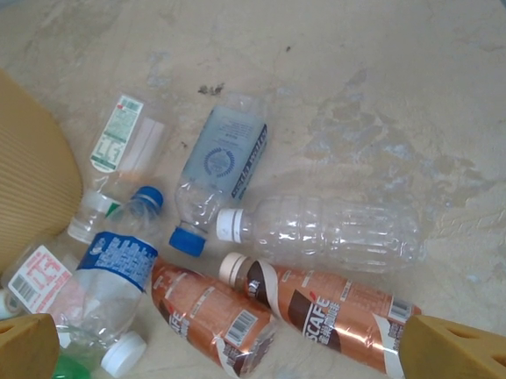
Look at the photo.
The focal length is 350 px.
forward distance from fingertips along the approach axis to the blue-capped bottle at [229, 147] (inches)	9.4
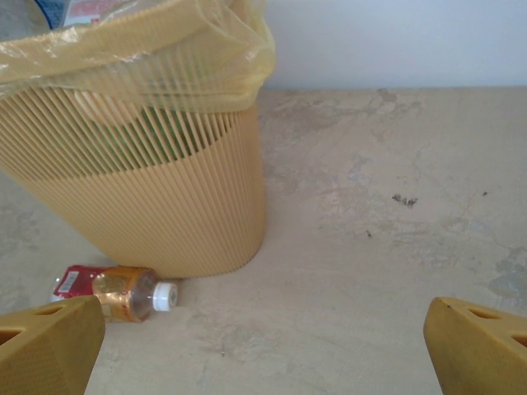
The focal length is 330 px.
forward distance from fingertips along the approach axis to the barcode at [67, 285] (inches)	7.7
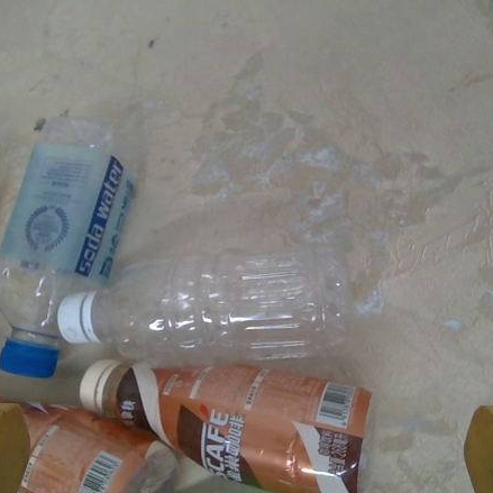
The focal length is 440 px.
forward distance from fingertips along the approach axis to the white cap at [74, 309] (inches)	5.7
